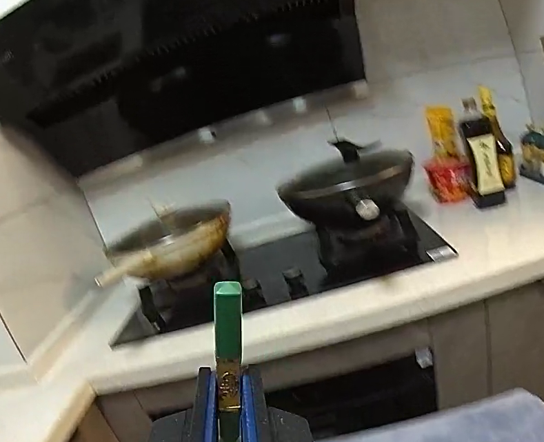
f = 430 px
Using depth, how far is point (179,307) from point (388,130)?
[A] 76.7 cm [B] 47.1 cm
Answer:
[A] 76.7 cm
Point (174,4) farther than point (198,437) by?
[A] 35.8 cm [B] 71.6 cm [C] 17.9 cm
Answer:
[B] 71.6 cm
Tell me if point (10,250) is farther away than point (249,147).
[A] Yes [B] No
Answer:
[B] No
